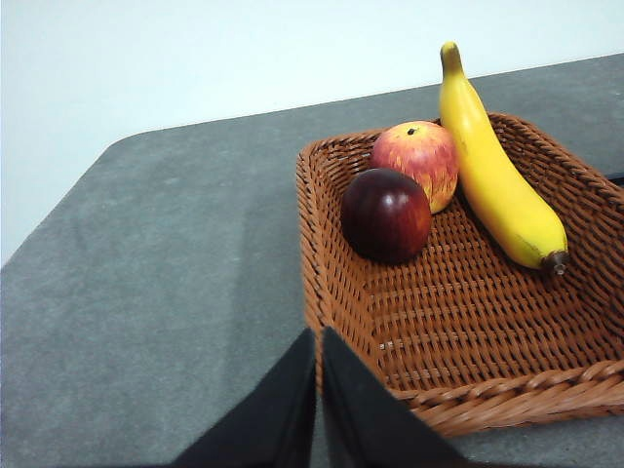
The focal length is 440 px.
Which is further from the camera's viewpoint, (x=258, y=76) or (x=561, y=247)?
(x=258, y=76)

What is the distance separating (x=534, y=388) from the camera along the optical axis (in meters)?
0.18

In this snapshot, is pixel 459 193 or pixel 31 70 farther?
pixel 31 70

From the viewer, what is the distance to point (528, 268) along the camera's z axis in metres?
0.30

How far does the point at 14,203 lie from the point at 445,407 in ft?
2.60

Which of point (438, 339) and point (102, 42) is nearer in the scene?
point (438, 339)

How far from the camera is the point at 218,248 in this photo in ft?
1.29

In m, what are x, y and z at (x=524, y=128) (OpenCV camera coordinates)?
(0.164, -0.086, 0.358)

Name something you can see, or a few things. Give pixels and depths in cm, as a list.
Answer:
- dark red-purple fruit (385, 214): 29.6 cm
- red-yellow apple (417, 161): 32.7 cm
- wicker basket (323, 244): 27.0 cm
- banana (492, 171): 32.6 cm

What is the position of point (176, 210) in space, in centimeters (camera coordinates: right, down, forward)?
(-14.9, -2.6, 46.4)

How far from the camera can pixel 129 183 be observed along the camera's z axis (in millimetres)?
545

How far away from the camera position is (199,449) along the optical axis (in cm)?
7.0

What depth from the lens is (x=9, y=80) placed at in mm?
640

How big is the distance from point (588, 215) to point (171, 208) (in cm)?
37.8

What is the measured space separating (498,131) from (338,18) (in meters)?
0.36

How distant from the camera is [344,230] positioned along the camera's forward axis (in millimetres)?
322

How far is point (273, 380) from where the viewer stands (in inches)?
3.61

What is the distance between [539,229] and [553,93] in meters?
0.42
